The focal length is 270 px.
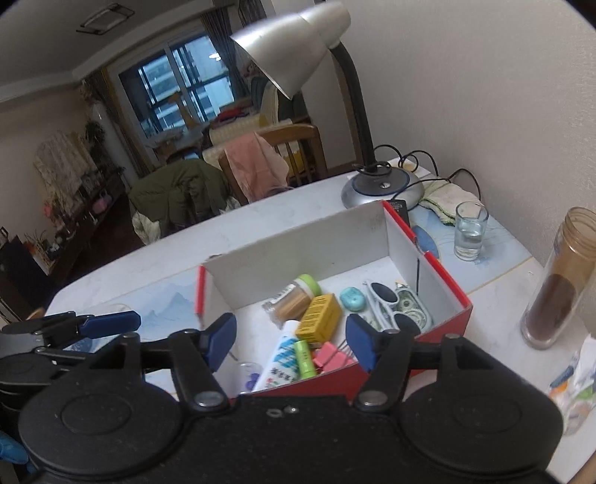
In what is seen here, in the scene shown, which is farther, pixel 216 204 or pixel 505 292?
pixel 216 204

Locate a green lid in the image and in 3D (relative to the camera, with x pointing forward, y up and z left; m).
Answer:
(310, 284), at (0.384, -0.042, -0.024)

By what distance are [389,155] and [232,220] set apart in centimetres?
61.7

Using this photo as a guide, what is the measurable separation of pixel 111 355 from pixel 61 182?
409.1cm

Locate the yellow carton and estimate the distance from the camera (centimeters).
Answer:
(319,317), 33.7 centimeters

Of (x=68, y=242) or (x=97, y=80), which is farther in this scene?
(x=97, y=80)

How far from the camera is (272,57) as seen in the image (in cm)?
29.2

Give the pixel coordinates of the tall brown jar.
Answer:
[559,290]

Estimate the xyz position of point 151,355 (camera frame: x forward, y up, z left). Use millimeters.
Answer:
(80, -34, 47)

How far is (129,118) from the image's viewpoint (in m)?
3.876

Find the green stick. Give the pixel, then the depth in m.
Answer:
[304, 359], 0.313 m

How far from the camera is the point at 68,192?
2778 millimetres

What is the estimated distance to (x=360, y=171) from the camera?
0.575 metres

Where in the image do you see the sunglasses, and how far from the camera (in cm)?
(386,303), 33.3 cm

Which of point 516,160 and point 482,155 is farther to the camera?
point 482,155

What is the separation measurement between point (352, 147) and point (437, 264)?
215.8 centimetres

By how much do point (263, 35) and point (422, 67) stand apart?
44.4cm

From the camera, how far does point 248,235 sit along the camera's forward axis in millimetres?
607

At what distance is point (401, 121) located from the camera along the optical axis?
2.405 ft

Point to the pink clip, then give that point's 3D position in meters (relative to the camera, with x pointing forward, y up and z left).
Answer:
(332, 358), at (0.309, -0.122, -0.046)

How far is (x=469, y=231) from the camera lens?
348 mm

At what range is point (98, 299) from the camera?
608 millimetres

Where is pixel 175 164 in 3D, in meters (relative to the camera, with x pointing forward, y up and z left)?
(1.253, 0.449, 0.586)
